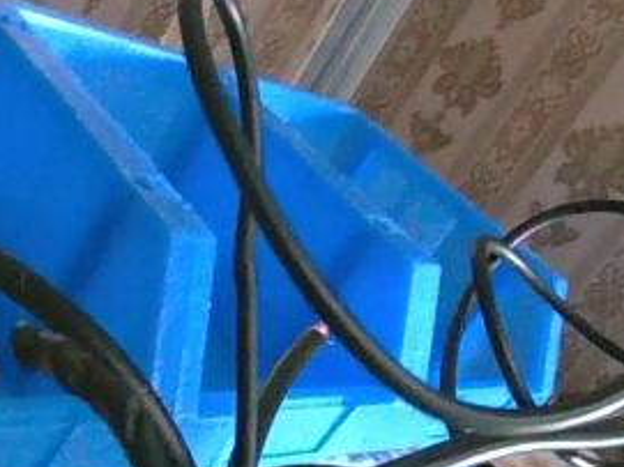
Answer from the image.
dist the surface at [307, 28] to the surface at [1, 182] = 51.7 centimetres
more distant: the surface at [111, 380] or the surface at [307, 28] = the surface at [307, 28]
Euclidean the surface at [111, 380]–the surface at [505, 88] = 75.8 centimetres
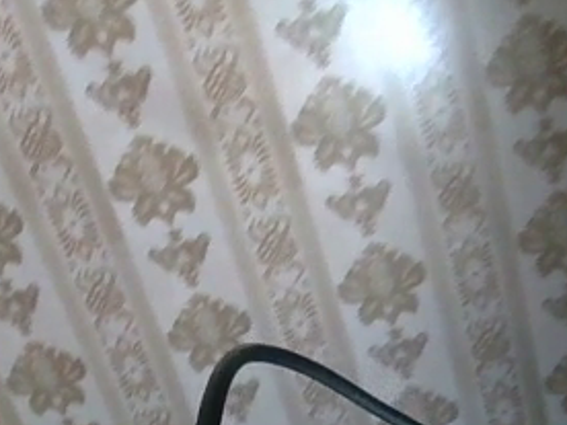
dist the surface at [130, 241] to the surface at [489, 7] = 30.7 centimetres
more distant: the surface at [448, 337] or the surface at [489, 7] = the surface at [448, 337]
Euclidean the surface at [272, 370]–the surface at [434, 255] = 15.9 centimetres
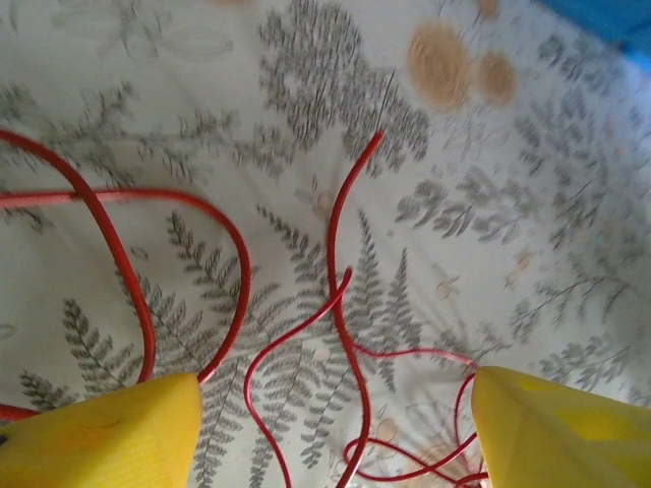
dist the surface at [75, 428] to the surface at [314, 283] = 9.0 centimetres
more distant: the surface at [151, 100] or the surface at [314, 283] = the surface at [314, 283]
Euclidean the surface at [62, 28]–the surface at [401, 209] = 13.1 centimetres
